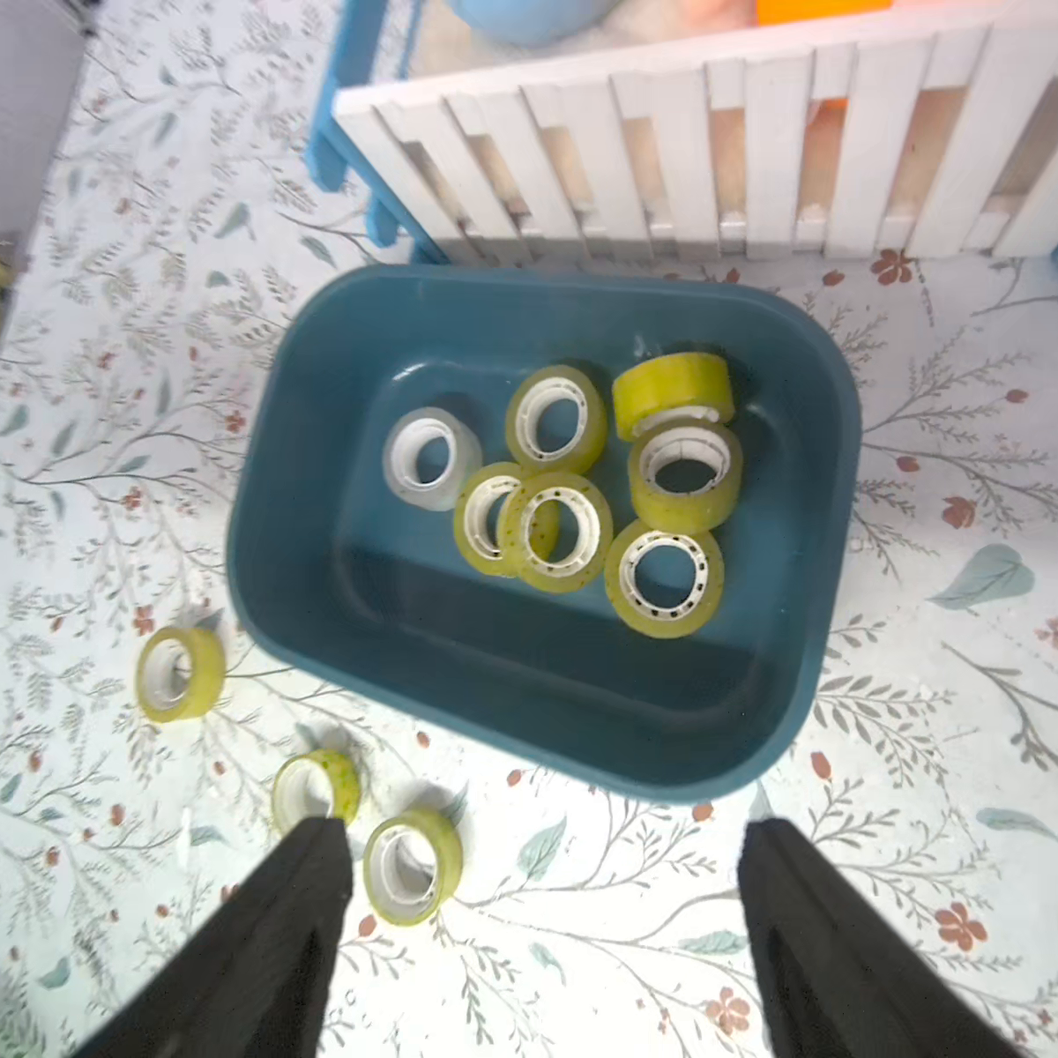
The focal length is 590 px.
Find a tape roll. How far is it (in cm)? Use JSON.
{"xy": [411, 861], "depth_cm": 28.3}
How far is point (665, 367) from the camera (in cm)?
22.7
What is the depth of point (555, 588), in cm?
25.2
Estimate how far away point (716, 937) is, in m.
0.23
